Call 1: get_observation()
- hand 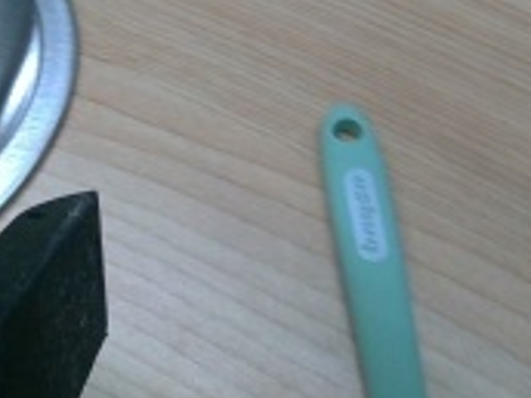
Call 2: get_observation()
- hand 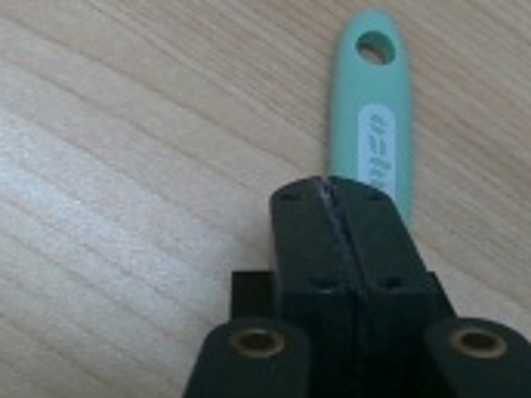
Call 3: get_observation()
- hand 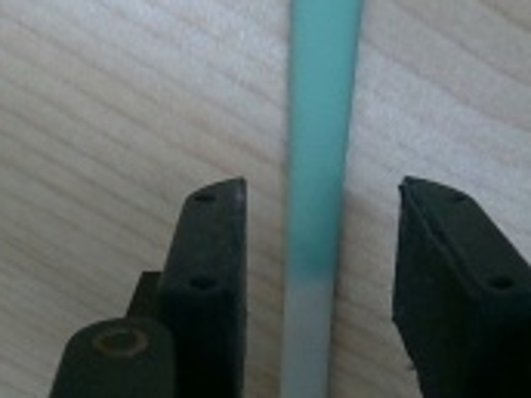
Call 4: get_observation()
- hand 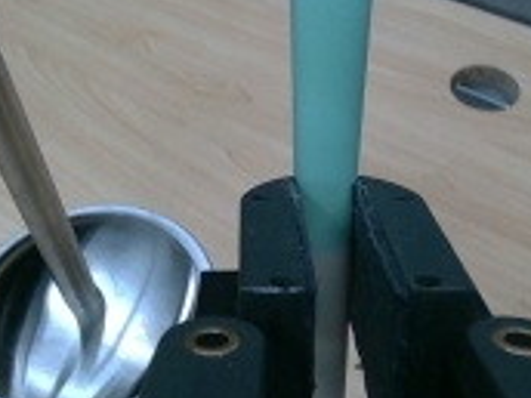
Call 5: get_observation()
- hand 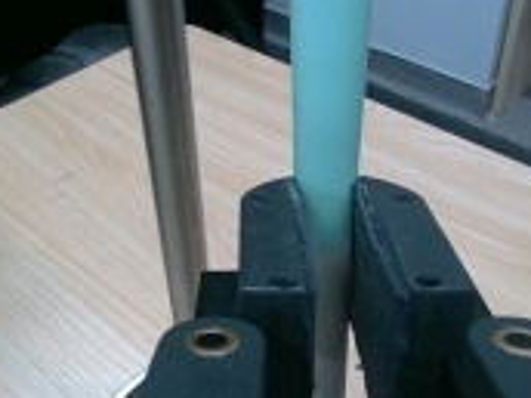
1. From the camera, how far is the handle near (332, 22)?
In camera coordinates, the handle near (332, 22) has a depth of 0.082 m.
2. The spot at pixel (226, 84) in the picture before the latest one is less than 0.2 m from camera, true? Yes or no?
No
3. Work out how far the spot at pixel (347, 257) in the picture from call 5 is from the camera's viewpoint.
The spot at pixel (347, 257) in the picture from call 5 appears at a camera distance of 0.107 m.
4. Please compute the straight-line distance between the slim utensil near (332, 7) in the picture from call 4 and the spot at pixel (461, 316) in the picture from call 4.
From the slim utensil near (332, 7) in the picture from call 4 to the spot at pixel (461, 316) in the picture from call 4 it is 0.039 m.
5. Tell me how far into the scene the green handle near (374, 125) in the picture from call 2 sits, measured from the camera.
The green handle near (374, 125) in the picture from call 2 sits 0.123 m from the camera.
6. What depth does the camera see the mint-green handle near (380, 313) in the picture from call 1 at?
The mint-green handle near (380, 313) in the picture from call 1 has a depth from the camera of 0.150 m.
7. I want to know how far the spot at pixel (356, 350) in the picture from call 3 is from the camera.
The estimated depth of the spot at pixel (356, 350) in the picture from call 3 from the camera is 0.136 m.
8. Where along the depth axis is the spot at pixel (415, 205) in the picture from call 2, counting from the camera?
The spot at pixel (415, 205) in the picture from call 2 sits 0.125 m from the camera.
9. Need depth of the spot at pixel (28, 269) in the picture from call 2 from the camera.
Judging by eye, the spot at pixel (28, 269) in the picture from call 2 is 0.110 m from the camera.
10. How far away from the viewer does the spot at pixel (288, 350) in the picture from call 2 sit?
The camera depth at the spot at pixel (288, 350) in the picture from call 2 is 0.069 m.
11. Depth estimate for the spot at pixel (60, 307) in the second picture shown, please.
Measured from the camera, the spot at pixel (60, 307) in the second picture shown is 0.109 m away.
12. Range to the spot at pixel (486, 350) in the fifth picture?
The picture puts the spot at pixel (486, 350) in the fifth picture at a depth of 0.068 m.
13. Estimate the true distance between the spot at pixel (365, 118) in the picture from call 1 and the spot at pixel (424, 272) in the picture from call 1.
As the crow flies, the spot at pixel (365, 118) in the picture from call 1 to the spot at pixel (424, 272) in the picture from call 1 is 0.042 m.
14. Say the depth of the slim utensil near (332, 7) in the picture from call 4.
The estimated depth of the slim utensil near (332, 7) in the picture from call 4 from the camera is 0.081 m.
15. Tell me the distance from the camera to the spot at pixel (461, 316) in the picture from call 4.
In camera coordinates, the spot at pixel (461, 316) in the picture from call 4 has a depth of 0.075 m.
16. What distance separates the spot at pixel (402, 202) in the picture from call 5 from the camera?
The spot at pixel (402, 202) in the picture from call 5 appears at a camera distance of 0.097 m.
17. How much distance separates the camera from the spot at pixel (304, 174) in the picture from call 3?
Looking through the camera, the spot at pixel (304, 174) in the picture from call 3 is about 0.132 m away.
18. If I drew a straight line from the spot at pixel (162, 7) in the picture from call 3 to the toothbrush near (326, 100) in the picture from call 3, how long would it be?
The straight-line distance between the spot at pixel (162, 7) in the picture from call 3 and the toothbrush near (326, 100) in the picture from call 3 is 0.037 m.
